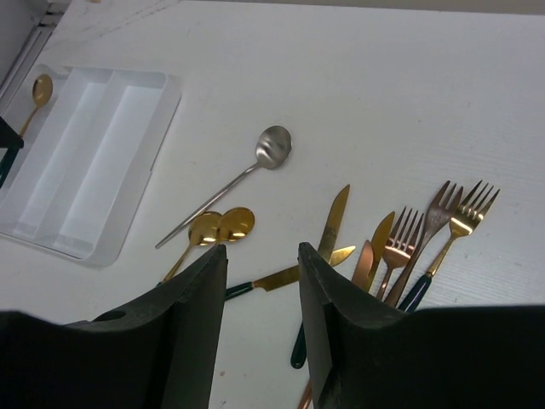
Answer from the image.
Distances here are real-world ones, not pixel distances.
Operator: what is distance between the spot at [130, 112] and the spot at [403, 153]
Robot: From the spot at [130, 112] to the spot at [403, 153] it is 0.38 metres.
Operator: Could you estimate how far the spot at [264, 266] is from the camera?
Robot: From the lens, the spot at [264, 266] is about 0.37 metres away.
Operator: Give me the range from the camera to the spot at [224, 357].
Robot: The distance between the lens and the spot at [224, 357] is 0.35 metres.
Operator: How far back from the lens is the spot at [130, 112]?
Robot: Along the camera's viewing axis, the spot at [130, 112] is 0.49 metres out.
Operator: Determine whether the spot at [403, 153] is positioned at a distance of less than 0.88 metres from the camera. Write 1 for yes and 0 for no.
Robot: 1
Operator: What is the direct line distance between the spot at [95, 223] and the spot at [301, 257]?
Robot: The distance of the spot at [95, 223] from the spot at [301, 257] is about 0.40 metres.
